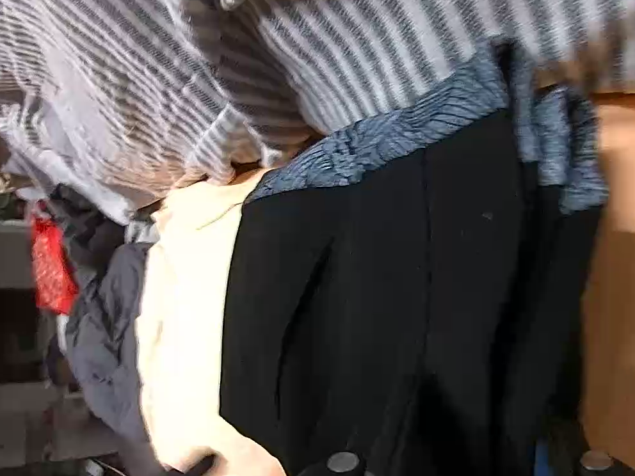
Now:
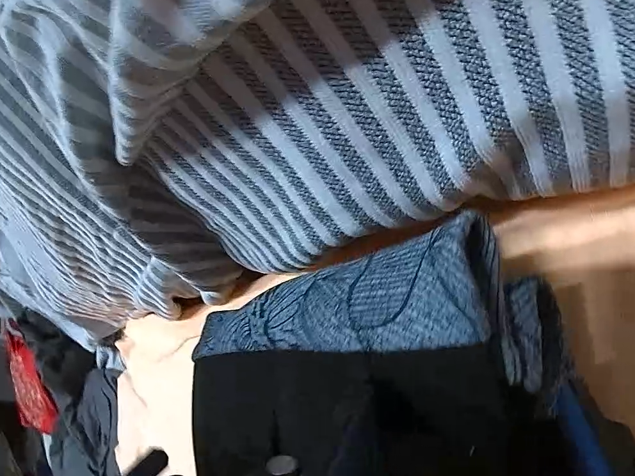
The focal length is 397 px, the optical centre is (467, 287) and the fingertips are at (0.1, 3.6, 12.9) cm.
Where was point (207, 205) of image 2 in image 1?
[302, 55]
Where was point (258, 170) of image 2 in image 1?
[372, 21]
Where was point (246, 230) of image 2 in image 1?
[338, 82]
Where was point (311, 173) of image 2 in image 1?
[427, 28]
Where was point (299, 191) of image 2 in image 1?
[410, 45]
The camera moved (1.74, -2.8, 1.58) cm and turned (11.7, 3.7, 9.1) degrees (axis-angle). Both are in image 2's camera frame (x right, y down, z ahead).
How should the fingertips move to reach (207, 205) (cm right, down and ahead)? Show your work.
Same point in image 1: (302, 55)
Lens distortion: too large to triangulate
Depth by eye ≈ 17.6 cm
Right of the camera ≈ -14.0 cm
Down from the camera ≈ -4.4 cm
Offset = (right, down, depth) − fingertips = (-14.0, -4.4, 17.6) − (0.1, 3.6, 12.9) = (-14.1, -8.0, 4.7) cm
Would closing now pinch that exact spot? no
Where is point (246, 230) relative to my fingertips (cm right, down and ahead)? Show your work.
Same point in image 1: (338, 82)
Lens distortion: too large to triangulate
Depth by eye ≈ 19.5 cm
Right of the camera ≈ -12.3 cm
Down from the camera ≈ -3.2 cm
Offset = (right, down, depth) − fingertips = (-12.3, -3.2, 19.5) − (0.1, 3.6, 12.9) = (-12.4, -6.8, 6.6) cm
Would closing now pinch that exact spot? no
